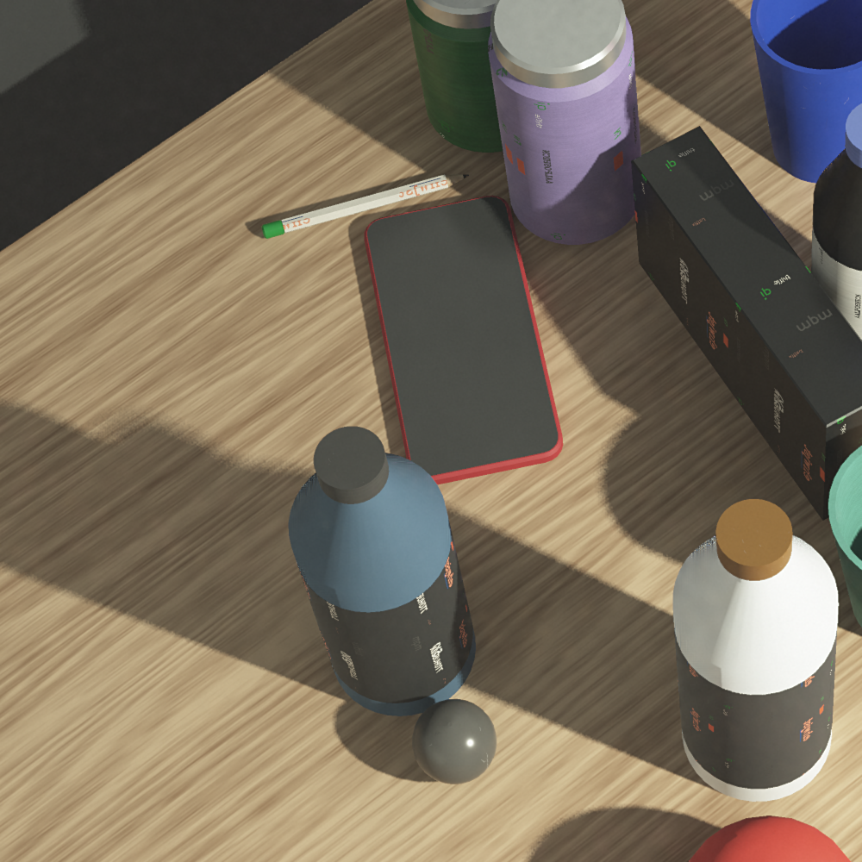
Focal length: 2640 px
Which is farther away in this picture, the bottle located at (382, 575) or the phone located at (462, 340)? The phone, it's more distant.
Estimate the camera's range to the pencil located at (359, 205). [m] I'd estimate 1.38m.
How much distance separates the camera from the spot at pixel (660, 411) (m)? I'd say 1.30m.
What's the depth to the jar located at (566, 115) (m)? 1.25m, roughly.
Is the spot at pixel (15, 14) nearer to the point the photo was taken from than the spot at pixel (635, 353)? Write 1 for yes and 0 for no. 0
